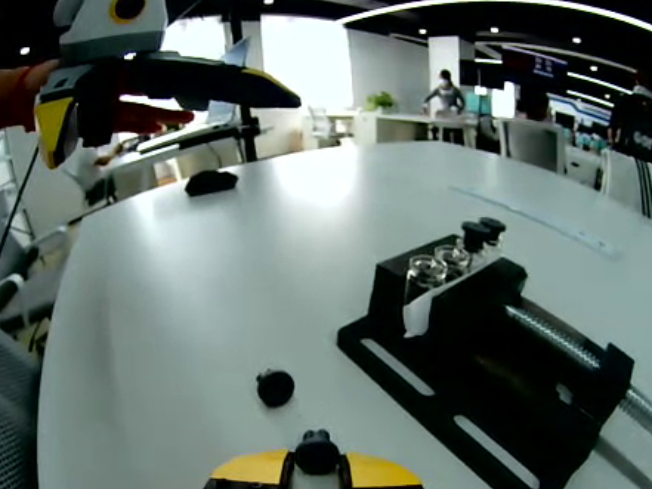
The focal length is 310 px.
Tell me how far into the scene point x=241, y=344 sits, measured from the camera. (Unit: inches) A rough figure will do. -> 7 in or so.
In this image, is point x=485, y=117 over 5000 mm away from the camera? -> No.
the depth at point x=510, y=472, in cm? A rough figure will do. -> The camera is 9 cm from point x=510, y=472.
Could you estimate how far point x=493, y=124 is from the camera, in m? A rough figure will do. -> That's 3.58 m.
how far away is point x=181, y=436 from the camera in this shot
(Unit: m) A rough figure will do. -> Looks like 0.12 m.
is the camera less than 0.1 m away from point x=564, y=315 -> No.
